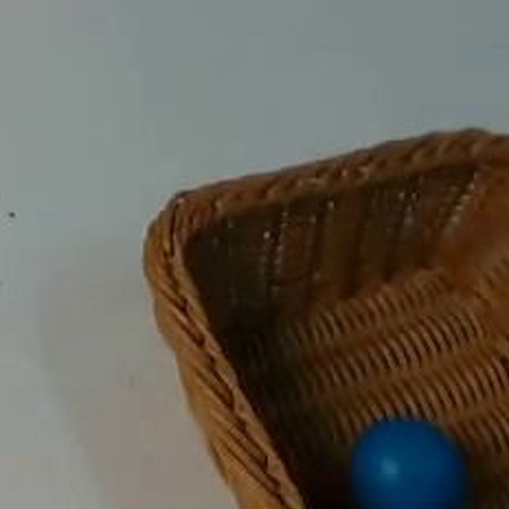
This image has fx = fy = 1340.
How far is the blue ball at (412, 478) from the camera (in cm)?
48.2
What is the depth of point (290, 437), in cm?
52.3
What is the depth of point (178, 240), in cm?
47.9
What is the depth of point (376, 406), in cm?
54.2
